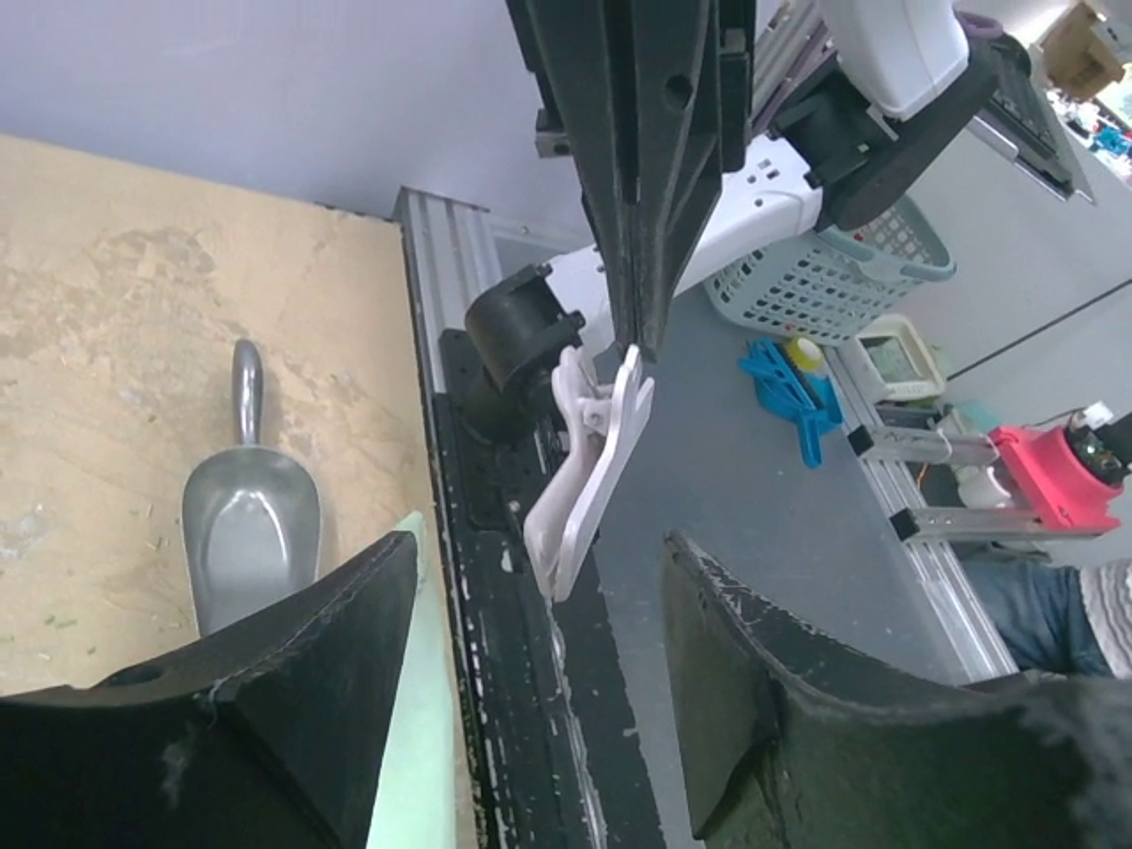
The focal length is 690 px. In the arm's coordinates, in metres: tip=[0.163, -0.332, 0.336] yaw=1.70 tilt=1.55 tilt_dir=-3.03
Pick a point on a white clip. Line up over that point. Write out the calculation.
White clip: pixel (607, 416)
Where the gripper would land: (527, 558)
Error right in the image ≈ 0.026 m
Error up in the image ≈ 0.057 m
Image right, in the arm's axes = (cos(yaw), sin(yaw)) = (cos(1.70), sin(1.70)) = (-0.129, 0.992)
Image up, in the arm's axes = (-sin(yaw), cos(yaw)) = (-0.992, -0.129)
Move = error right · image right + error up · image up = 0.026 · (-0.129, 0.992) + 0.057 · (-0.992, -0.129) = (-0.060, 0.018) m
Target = tip + move = (0.163, -0.332) + (-0.060, 0.018) = (0.103, -0.314) m
Length of the move = √((-0.060)² + 0.018²) = 0.063 m
Already lined up (within 0.02 m)? 0.063 ≥ 0.02, so no
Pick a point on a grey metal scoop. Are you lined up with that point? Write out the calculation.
Grey metal scoop: pixel (250, 504)
Where the gripper would land: (527, 558)
Error right in the image ≈ -0.083 m
Error up in the image ≈ 0.182 m
Image right, in the arm's axes = (cos(yaw), sin(yaw)) = (cos(1.70), sin(1.70)) = (-0.129, 0.992)
Image up, in the arm's axes = (-sin(yaw), cos(yaw)) = (-0.992, -0.129)
Move = error right · image right + error up · image up = -0.083 · (-0.129, 0.992) + 0.182 · (-0.992, -0.129) = (-0.170, -0.106) m
Target = tip + move = (0.163, -0.332) + (-0.170, -0.106) = (-0.007, -0.438) m
Length of the move = √((-0.170)² + (-0.106)²) = 0.200 m
Lined up (within 0.02 m)? 0.200 ≥ 0.02, so no
